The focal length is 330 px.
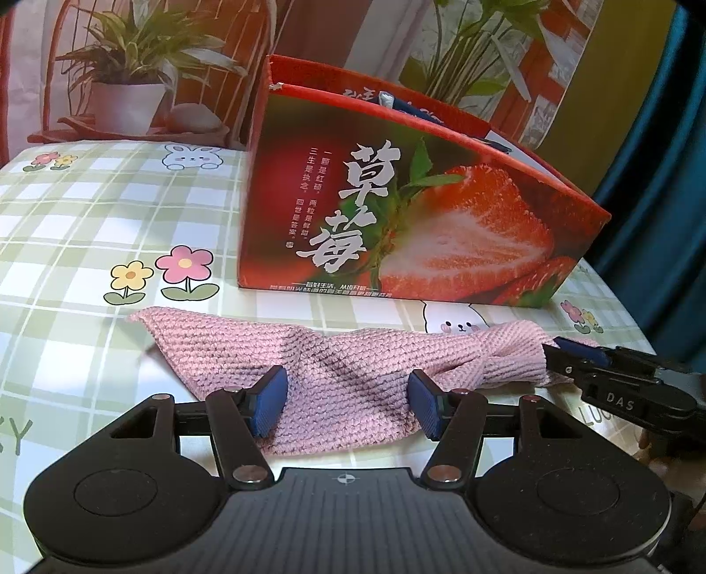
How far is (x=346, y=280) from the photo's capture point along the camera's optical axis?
0.220 m

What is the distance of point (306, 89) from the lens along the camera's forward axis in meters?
0.129

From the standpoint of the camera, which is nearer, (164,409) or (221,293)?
(164,409)

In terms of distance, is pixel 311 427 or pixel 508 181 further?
pixel 508 181

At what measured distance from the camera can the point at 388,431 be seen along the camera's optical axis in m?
0.151

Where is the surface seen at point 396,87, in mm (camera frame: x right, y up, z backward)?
(58, 243, -323)

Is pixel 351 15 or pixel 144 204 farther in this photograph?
pixel 351 15

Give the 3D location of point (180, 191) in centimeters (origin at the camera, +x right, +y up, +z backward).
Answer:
(-15.4, 9.9, -26.8)

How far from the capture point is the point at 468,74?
1.427ft

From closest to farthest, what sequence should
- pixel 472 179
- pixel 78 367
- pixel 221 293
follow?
pixel 78 367, pixel 472 179, pixel 221 293

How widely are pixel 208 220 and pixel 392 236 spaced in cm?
15.0

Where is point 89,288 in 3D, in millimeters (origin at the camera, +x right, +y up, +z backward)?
(-164, 6, -164)

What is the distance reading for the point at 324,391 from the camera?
0.156 metres

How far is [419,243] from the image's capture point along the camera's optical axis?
209 millimetres

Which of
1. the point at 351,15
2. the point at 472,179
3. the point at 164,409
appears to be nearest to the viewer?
the point at 164,409

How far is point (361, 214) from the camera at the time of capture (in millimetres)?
184

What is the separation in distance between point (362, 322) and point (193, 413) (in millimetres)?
145

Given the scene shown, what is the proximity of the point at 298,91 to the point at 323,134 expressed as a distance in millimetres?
25

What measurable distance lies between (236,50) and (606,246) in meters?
0.878

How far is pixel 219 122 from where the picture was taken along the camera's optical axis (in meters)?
0.429

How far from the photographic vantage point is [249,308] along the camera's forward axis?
198mm

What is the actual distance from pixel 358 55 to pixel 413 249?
38.3 cm

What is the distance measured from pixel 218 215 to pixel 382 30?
0.381m
